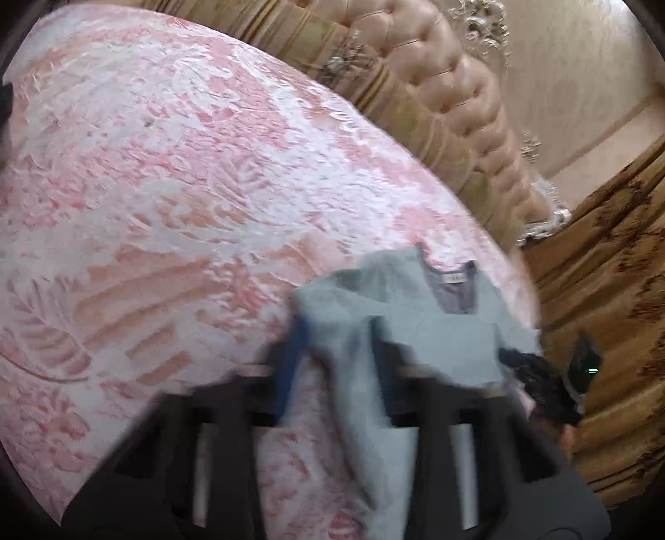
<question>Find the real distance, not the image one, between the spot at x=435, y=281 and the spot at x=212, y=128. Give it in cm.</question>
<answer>roughly 23.3 cm</answer>
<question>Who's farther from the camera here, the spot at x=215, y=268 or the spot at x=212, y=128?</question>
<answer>the spot at x=212, y=128</answer>
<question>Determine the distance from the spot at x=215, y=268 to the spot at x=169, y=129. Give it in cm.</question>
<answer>They're about 10.0 cm apart.</answer>
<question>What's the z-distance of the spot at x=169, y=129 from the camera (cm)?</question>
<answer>That's 12.2 cm.</answer>
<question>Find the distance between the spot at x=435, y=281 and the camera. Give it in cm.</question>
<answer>That's 23.7 cm.</answer>
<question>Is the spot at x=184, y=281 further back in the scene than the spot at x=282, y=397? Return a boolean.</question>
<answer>true</answer>
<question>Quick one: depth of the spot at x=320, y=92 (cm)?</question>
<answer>Approximately 28.3 cm.</answer>
